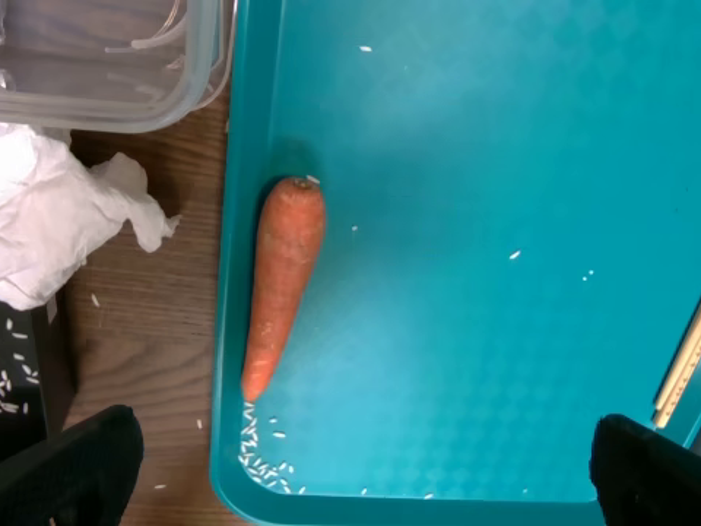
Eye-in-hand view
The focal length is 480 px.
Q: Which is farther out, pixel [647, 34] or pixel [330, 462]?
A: Pixel [330, 462] is the farther one.
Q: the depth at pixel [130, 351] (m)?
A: Maybe 0.264 metres.
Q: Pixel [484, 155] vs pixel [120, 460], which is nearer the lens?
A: Pixel [120, 460] is the nearer one.
